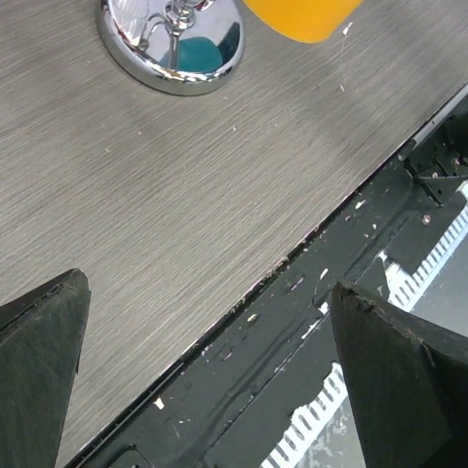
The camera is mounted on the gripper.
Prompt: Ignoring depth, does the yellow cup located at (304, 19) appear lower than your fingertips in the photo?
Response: No

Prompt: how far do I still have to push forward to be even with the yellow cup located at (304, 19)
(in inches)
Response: 5.8 in

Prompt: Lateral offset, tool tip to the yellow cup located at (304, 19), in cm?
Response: Right: 4.8 cm

